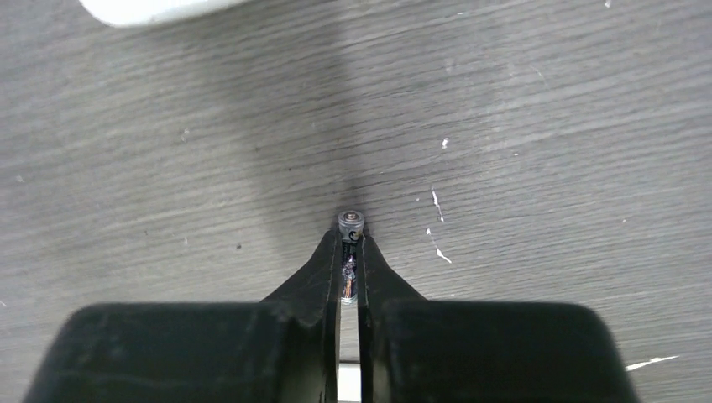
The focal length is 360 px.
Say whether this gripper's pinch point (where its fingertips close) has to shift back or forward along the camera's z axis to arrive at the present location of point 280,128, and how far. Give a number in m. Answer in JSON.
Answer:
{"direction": "back", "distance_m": 0.020}

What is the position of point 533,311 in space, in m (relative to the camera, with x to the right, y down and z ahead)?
(0.017, 0.010, 0.035)

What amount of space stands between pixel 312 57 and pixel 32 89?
99mm

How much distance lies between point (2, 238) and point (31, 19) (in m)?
0.099

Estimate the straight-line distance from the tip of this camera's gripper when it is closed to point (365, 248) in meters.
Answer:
0.026

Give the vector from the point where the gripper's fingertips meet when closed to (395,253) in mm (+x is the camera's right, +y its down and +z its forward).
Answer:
(19, 5, 5)

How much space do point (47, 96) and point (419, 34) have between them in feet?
0.426

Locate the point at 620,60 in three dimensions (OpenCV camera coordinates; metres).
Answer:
(0.085, -0.046, 0.116)

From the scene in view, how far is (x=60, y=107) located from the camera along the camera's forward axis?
0.128 m

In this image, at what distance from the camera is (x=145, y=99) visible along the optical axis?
12.6 centimetres

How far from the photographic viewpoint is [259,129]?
130 mm

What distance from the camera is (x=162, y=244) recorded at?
0.156 m

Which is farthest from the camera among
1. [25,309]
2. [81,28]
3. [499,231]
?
[25,309]

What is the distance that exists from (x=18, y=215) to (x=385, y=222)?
15.3 centimetres

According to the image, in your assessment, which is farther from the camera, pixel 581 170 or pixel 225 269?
pixel 225 269

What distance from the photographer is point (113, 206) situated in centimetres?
14.7

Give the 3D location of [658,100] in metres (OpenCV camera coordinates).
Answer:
(0.102, -0.035, 0.122)

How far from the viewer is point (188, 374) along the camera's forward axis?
0.101ft

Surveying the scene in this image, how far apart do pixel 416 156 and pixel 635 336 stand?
0.480 ft

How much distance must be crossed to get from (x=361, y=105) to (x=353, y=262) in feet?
0.176

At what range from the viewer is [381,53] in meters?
0.117

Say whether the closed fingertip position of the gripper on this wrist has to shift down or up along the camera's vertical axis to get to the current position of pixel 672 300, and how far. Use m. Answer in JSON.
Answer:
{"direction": "down", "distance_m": 0.028}

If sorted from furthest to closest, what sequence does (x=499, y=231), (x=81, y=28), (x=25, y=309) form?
(x=25, y=309)
(x=499, y=231)
(x=81, y=28)

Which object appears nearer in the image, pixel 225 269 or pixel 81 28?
pixel 81 28

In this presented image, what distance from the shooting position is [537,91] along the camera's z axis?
12.1 cm

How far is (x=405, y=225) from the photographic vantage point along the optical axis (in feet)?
0.485

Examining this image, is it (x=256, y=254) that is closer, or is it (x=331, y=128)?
(x=331, y=128)
